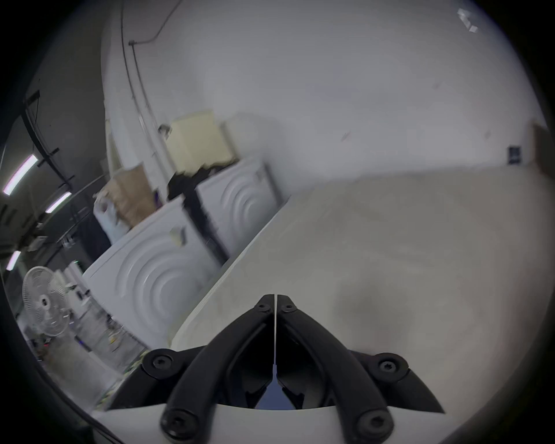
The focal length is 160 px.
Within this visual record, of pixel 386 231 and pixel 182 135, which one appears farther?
pixel 182 135

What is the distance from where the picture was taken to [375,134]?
746mm

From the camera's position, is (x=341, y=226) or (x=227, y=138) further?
(x=227, y=138)

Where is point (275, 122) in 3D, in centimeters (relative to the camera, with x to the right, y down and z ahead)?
(-1.5, -69.7, 101.5)

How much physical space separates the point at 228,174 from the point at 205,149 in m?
0.361

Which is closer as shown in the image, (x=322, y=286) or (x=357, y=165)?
(x=322, y=286)

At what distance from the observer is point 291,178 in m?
1.212

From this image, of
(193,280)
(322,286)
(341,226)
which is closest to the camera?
(322,286)

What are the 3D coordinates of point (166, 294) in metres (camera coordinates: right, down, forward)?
(-0.480, 0.309, 0.562)

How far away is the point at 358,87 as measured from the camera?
0.631 meters

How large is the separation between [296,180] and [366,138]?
584mm

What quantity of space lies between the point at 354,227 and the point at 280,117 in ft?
2.907

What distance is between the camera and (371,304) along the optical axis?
291mm

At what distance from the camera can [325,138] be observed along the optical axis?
0.918 meters

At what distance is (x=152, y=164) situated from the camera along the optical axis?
1213 millimetres

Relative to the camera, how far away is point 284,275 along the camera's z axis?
18.80 inches

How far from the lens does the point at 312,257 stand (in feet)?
1.628

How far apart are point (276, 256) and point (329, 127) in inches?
32.34

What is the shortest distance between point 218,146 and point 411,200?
4.100 feet

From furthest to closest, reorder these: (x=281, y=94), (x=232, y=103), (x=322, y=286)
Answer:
(x=232, y=103)
(x=281, y=94)
(x=322, y=286)

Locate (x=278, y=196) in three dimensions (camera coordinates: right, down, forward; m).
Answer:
(0.009, -0.225, 1.371)

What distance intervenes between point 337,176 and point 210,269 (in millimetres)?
948

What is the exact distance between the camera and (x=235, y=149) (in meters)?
1.322
